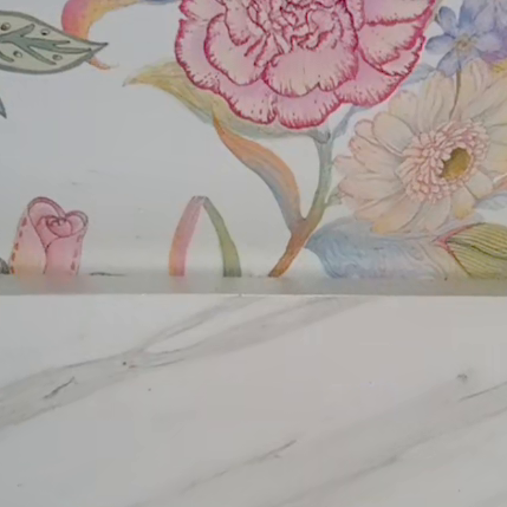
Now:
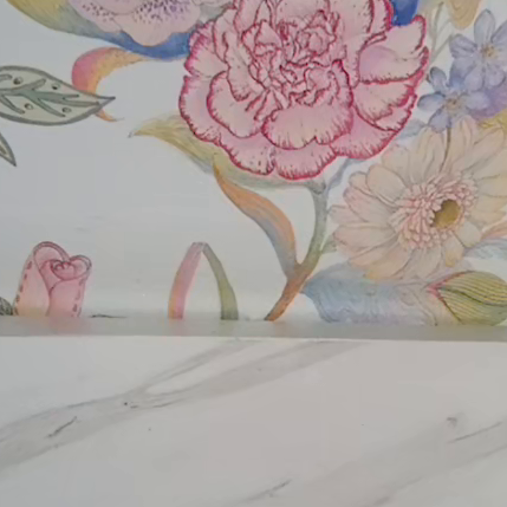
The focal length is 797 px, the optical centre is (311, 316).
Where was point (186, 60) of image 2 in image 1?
[181, 2]
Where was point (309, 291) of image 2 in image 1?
[313, 246]
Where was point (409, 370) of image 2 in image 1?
[418, 326]
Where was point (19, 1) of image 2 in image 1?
out of view
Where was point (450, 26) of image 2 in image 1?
out of view
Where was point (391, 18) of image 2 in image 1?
out of view
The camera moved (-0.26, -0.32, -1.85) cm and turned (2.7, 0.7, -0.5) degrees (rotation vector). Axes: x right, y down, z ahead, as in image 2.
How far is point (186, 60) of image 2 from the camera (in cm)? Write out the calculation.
Match in image 1: (181, 2)
Lens distortion: small, but non-square pixels can throw off triangulation
Depth by eye ~ 49.8 cm
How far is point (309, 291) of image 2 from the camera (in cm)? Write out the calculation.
Match in image 1: (313, 246)
Lens distortion: small
Corrected for the turn = (313, 246) rotated by (-2.7, -0.7, 0.5) degrees = (304, 284)
Parallax in y = 284 - 291 = -7 px, too small to triangulate
Depth by eye ~ 59.5 cm
